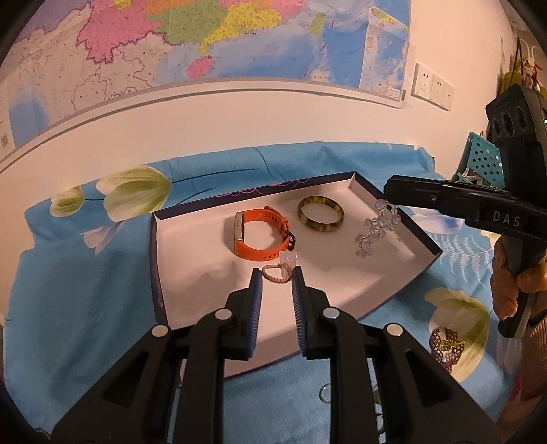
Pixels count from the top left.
**Please tell me the depth of the point at (171, 197) as seen from the camera. Reply in plain English.**
It's about 29.2 cm away.

**If you measured straight from the point at (447, 205) to the point at (217, 281) with a ruler, what would you get? Reply in plain English.**
Best guess: 20.1 cm.

**What's the z-distance of the point at (405, 275) from the camera? Reply in plain English.**
I'd say 20.6 cm.

